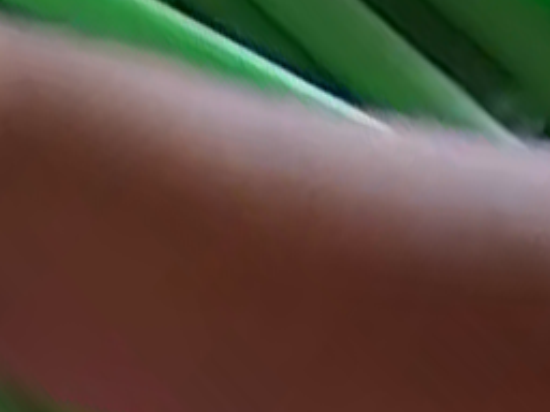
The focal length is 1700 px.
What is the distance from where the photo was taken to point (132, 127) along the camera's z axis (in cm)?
24.8

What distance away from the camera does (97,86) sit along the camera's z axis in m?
0.249

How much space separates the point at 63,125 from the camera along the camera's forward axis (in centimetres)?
24.5

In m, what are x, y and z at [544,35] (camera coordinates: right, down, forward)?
(0.082, -0.052, 0.513)

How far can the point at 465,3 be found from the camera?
0.548 meters

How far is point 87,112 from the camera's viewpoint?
24.6 cm

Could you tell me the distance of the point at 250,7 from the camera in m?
0.561

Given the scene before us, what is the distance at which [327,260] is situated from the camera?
24.9 cm

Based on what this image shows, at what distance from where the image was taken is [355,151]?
0.261m

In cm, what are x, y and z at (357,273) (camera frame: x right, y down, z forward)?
(1.2, 1.0, 25.1)

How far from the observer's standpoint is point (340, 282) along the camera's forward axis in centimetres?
25.1

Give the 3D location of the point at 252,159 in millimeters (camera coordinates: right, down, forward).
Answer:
(-3, -7, 254)
